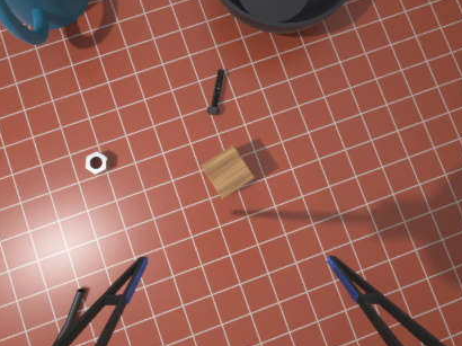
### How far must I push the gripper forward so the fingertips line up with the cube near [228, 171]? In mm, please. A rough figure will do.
52 millimeters

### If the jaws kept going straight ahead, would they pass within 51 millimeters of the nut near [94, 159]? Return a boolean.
False

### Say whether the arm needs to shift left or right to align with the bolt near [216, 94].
Left

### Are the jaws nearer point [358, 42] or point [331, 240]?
Point [331, 240]

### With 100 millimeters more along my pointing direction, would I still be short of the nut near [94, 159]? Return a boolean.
False

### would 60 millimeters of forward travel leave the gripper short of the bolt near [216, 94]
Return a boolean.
True

